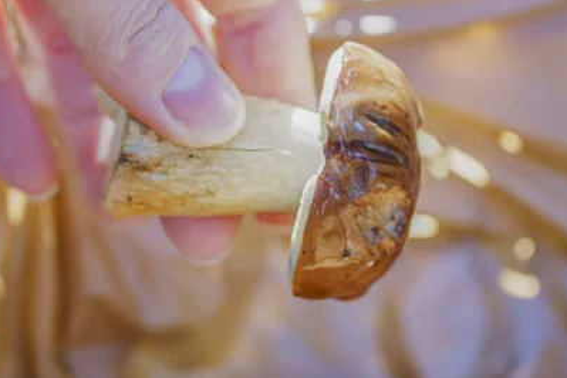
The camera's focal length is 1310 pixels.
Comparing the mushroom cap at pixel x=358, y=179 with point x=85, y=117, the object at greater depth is point x=85, y=117.
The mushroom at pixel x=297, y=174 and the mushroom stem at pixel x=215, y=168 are 1.6 cm apart.
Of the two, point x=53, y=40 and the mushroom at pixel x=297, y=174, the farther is point x=53, y=40.
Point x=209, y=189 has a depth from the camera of 25.0 cm.
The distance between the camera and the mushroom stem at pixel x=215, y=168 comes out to 24.8 cm.
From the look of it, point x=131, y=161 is 24.8 cm from the camera.
